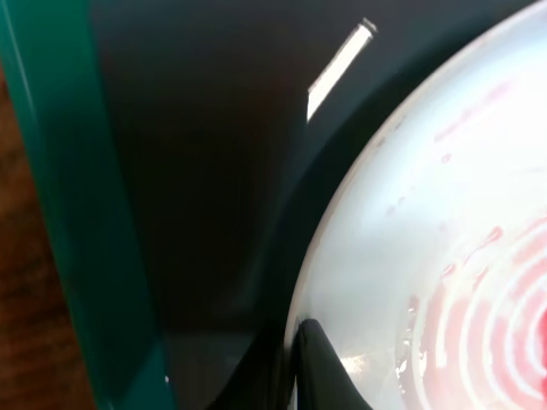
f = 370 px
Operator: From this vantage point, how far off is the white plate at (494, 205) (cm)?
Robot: 10.0 cm
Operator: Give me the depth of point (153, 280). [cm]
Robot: 9.6 cm
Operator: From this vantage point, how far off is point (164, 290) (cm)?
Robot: 9.9 cm
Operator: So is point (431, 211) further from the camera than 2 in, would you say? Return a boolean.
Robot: True
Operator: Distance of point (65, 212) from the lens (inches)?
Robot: 3.4 in
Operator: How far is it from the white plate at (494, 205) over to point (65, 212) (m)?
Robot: 0.110 m
